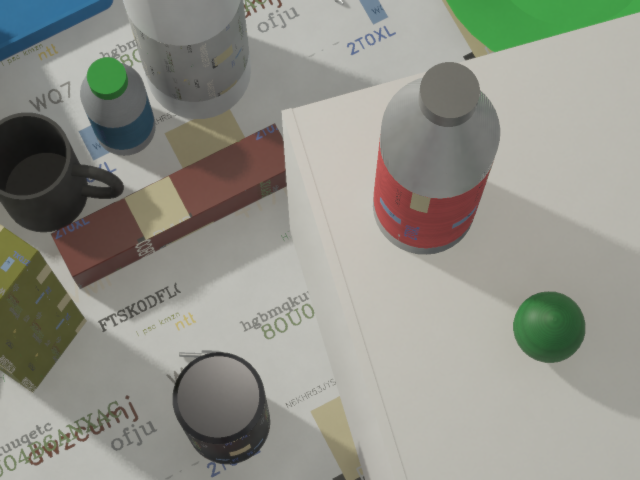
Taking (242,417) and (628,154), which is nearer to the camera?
(628,154)

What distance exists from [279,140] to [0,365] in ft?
0.929

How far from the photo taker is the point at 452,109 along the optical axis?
74.5 centimetres

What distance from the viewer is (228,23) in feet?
3.617

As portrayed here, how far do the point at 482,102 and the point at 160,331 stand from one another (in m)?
0.486

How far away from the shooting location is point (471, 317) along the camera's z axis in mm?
917

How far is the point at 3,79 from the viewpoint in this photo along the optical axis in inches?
49.51

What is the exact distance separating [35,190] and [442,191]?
1.701 ft

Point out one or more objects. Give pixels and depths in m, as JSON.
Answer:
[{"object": "bottle", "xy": [434, 159], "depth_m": 0.781}, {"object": "box", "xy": [173, 207], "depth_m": 1.185}]

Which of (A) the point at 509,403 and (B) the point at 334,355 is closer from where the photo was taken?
(A) the point at 509,403

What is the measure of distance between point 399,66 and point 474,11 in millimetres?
78

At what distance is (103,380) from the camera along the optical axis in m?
1.188

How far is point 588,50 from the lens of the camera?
964 millimetres

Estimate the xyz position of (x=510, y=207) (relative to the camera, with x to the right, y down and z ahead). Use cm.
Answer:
(11.9, -2.0, 93.6)

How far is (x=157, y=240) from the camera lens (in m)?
1.192

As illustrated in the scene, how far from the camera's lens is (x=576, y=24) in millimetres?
1266

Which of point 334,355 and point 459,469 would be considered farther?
point 334,355

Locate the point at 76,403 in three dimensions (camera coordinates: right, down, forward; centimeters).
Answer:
(-19.2, 12.9, 118.3)
